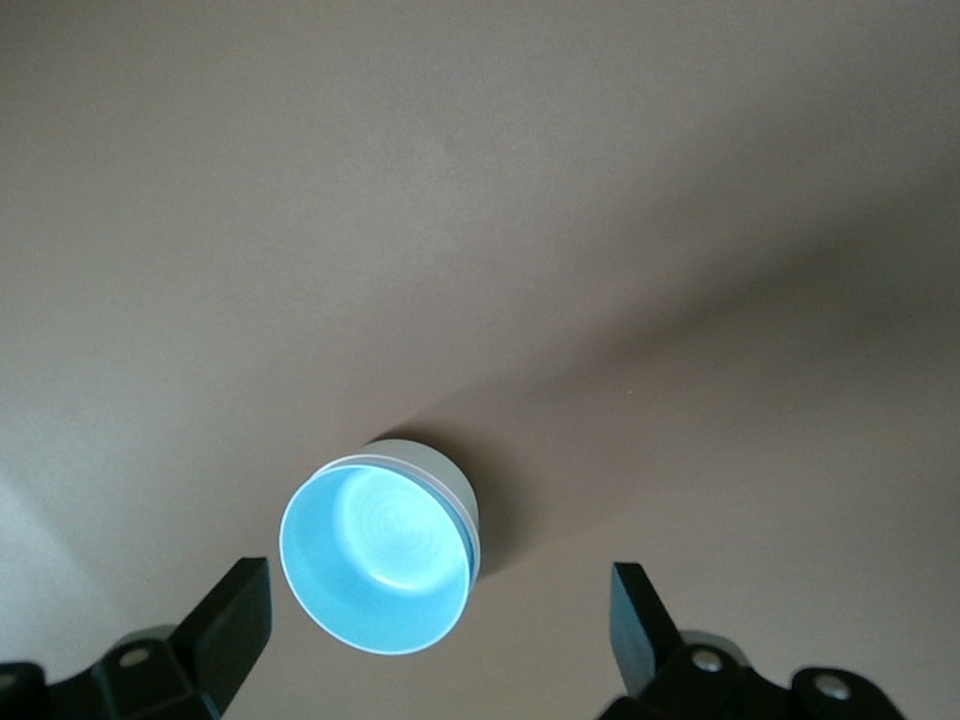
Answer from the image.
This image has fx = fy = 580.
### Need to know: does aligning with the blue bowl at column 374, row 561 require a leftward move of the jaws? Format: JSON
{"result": true}

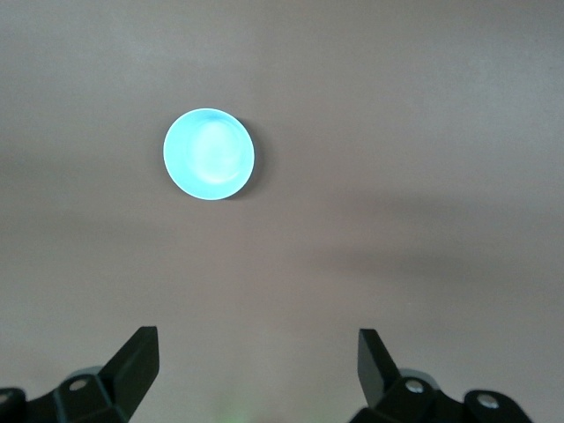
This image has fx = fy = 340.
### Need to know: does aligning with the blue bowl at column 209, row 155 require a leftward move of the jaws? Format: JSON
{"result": true}

